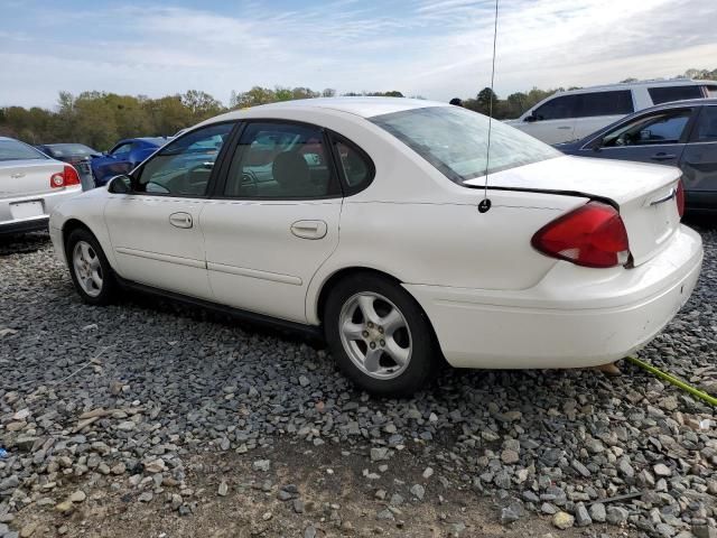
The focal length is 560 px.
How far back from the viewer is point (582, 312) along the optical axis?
7.41 ft

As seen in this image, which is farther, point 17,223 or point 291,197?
point 17,223

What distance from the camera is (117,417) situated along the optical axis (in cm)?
295

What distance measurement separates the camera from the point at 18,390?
331cm

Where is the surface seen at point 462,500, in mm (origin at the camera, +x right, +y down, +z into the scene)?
(412, 921, 2238)

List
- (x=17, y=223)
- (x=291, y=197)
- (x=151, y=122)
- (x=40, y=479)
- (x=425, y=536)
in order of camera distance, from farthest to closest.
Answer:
(x=151, y=122) > (x=17, y=223) > (x=291, y=197) > (x=40, y=479) > (x=425, y=536)

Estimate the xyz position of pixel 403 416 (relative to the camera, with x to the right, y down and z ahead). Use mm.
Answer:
(226, 733, 2797)

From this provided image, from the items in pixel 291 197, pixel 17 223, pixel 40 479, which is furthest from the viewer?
pixel 17 223

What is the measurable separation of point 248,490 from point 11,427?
4.76 ft

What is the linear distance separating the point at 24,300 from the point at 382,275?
387 cm

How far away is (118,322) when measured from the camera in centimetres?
431

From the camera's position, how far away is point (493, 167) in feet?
9.17

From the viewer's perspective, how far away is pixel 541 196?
2352 millimetres

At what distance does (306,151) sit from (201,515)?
1.88 meters

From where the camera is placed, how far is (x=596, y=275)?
7.56ft

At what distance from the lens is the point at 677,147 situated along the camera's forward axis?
6289 mm

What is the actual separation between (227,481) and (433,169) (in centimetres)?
167

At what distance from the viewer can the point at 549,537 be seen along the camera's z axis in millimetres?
2020

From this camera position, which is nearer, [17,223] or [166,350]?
[166,350]

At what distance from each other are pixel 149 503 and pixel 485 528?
1347 mm

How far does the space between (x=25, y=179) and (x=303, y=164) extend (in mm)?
5290

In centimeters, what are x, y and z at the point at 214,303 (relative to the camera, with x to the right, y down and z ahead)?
(-95, 22, 369)

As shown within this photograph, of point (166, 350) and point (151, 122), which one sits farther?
point (151, 122)
